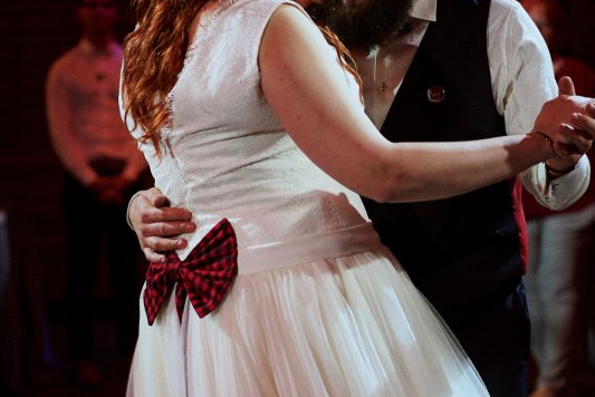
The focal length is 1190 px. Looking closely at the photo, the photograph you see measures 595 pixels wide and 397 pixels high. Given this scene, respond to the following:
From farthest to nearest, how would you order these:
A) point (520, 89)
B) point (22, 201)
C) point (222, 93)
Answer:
point (22, 201) > point (520, 89) > point (222, 93)

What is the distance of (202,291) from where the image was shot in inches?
67.0

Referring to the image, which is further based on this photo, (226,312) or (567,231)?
(567,231)

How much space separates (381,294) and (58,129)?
12.7 ft

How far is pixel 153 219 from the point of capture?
1.78 metres

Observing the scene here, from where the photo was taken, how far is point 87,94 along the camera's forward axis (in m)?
5.35

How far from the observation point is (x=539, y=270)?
4.65m

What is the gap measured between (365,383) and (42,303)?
3.77 m

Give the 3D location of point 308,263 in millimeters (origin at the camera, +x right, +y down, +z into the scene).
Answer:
(16, 92, 1683)

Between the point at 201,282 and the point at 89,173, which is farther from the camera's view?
the point at 89,173

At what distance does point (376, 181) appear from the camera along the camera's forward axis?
1.54 meters

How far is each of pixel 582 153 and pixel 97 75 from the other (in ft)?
12.8

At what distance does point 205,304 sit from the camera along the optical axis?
5.55 feet

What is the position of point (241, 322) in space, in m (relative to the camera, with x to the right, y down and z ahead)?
(-0.08, 0.17, 1.67)

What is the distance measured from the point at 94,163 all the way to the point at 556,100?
12.0ft

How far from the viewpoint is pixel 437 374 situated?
5.58 feet

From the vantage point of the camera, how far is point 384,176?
154 centimetres

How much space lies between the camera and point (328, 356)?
164 cm

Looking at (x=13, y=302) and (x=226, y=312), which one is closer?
(x=226, y=312)

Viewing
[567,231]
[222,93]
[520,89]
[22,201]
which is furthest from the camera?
[22,201]

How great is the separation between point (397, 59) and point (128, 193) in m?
3.17

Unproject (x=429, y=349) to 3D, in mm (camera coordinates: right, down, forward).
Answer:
(189, 217, 1707)

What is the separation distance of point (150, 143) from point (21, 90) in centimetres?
579
